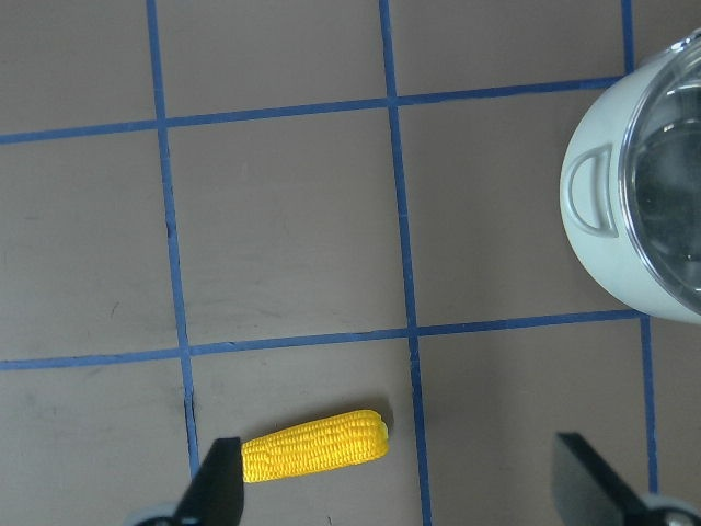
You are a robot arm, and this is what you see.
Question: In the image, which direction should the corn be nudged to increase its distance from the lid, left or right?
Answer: left

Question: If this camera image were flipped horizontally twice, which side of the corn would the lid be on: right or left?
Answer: right

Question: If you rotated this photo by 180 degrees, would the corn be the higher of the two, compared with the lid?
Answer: yes

